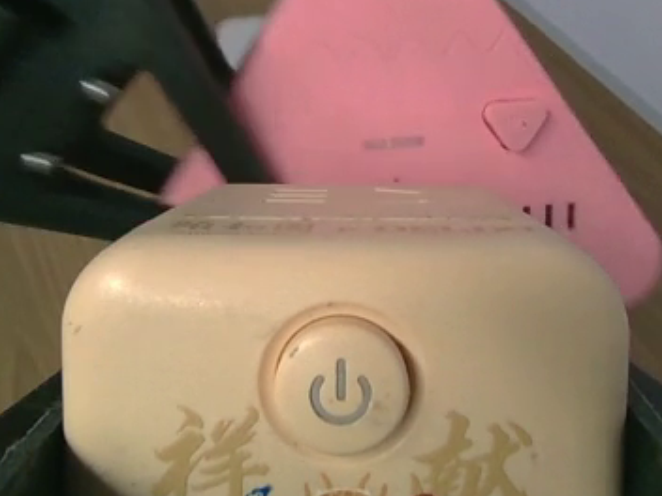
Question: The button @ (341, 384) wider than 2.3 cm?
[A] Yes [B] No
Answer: [B]

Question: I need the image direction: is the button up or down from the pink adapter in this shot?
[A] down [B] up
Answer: [A]

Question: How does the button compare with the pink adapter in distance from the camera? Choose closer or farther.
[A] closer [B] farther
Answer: [A]

